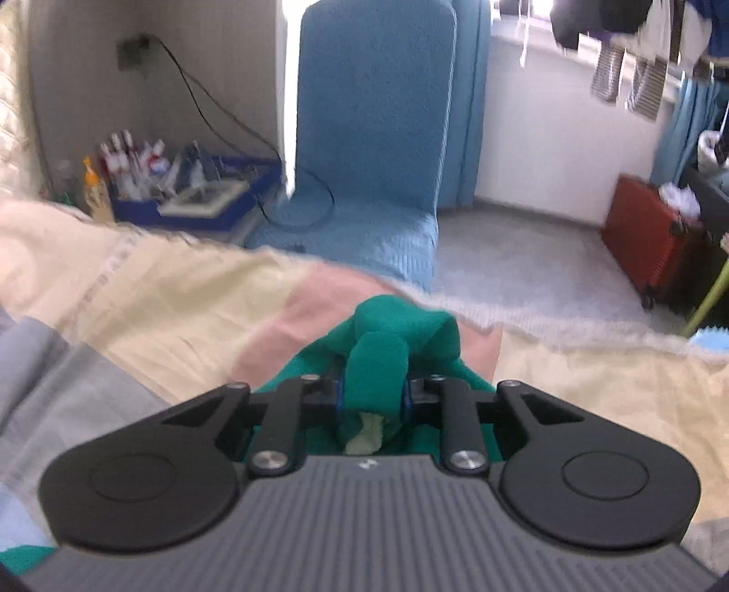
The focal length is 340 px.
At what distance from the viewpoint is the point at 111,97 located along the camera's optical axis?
64.0cm

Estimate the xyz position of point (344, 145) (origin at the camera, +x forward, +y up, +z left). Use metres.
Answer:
(0.915, 0.413, 0.076)

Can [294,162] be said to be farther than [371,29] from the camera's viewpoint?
Yes

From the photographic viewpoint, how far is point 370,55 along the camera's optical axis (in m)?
0.75

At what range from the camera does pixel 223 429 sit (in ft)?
0.21

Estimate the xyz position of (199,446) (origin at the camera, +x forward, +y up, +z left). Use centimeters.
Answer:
(5.6, -3.1, 3.4)

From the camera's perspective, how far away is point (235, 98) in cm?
87.6

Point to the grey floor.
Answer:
(515,260)

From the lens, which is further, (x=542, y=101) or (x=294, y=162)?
(x=542, y=101)

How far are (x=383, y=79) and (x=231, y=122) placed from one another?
1.641 ft

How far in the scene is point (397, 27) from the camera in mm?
688

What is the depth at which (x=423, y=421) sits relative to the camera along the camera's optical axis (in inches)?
3.59

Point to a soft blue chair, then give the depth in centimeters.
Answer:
[374, 137], 88.0 centimeters

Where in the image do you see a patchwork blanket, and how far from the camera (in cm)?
(182,301), 21.0 cm

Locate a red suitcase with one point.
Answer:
(647, 242)

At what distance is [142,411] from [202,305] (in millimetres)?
86

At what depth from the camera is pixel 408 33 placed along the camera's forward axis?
0.69m

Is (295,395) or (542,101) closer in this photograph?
(295,395)

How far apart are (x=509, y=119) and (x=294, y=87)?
129.9cm

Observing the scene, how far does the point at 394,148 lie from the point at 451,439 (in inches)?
36.51

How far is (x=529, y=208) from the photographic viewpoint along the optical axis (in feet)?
6.21

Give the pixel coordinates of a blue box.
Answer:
[196, 191]
